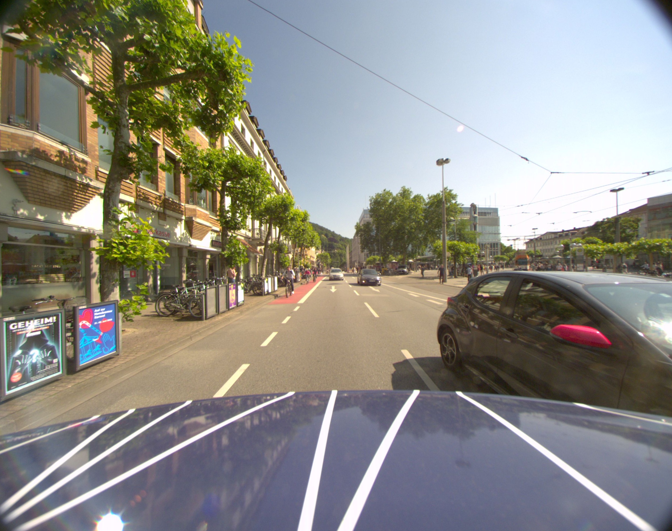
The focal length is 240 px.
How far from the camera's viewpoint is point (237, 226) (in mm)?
11160

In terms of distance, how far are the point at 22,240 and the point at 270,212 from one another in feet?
34.4

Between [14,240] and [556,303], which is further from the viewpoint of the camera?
[14,240]

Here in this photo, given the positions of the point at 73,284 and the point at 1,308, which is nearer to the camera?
the point at 1,308

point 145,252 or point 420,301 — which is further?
point 420,301

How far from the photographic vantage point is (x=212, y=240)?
54.7 feet

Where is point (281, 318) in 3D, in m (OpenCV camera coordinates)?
(-1.86, 1.81, 8.31)

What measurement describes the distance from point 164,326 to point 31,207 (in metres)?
4.77

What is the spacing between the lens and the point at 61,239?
8.29 meters

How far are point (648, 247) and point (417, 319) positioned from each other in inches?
1171

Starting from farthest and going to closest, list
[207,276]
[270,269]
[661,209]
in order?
[661,209] → [270,269] → [207,276]

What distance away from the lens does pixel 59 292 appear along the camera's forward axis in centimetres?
747

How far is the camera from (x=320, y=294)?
1488 centimetres

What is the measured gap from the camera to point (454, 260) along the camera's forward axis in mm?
33426

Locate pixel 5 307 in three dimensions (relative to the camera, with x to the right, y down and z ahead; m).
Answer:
(-8.53, 1.09, 6.22)

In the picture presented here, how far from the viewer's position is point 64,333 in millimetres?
3376

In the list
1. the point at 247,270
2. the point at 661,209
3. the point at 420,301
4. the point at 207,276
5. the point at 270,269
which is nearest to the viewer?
the point at 420,301

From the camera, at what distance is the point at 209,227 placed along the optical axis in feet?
50.3

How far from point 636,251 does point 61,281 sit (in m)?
39.7

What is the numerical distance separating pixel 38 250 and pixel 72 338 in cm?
609

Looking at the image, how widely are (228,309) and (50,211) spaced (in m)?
5.67

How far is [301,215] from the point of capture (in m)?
17.6

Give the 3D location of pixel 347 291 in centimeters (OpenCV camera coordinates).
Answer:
(87, 192, 1777)
